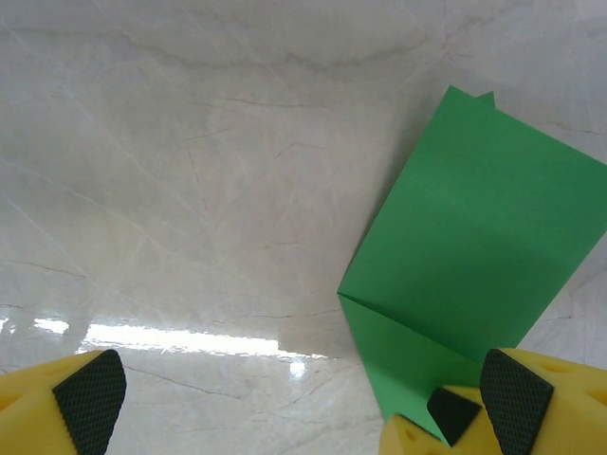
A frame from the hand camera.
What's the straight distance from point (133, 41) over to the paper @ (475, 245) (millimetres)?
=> around 160 mm
